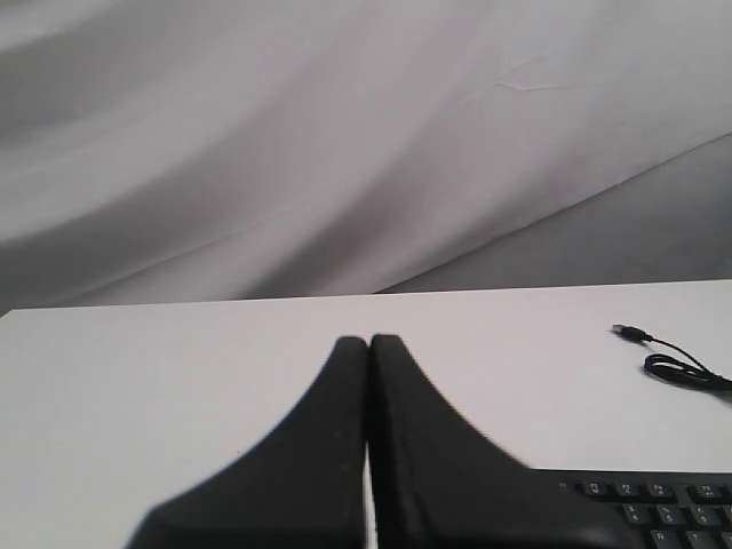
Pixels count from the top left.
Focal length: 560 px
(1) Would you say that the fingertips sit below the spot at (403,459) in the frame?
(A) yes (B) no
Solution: B
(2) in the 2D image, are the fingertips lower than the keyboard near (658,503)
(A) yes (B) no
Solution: B
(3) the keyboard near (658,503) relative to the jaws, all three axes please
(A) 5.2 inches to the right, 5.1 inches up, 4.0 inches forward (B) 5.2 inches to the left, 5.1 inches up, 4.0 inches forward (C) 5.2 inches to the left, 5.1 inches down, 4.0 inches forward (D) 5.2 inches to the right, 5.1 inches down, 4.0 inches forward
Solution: D
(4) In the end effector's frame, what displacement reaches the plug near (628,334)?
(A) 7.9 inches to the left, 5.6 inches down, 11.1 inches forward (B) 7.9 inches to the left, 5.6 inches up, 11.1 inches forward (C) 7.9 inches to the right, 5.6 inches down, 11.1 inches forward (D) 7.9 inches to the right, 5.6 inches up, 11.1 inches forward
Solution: C
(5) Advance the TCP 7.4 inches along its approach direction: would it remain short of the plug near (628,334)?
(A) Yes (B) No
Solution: A
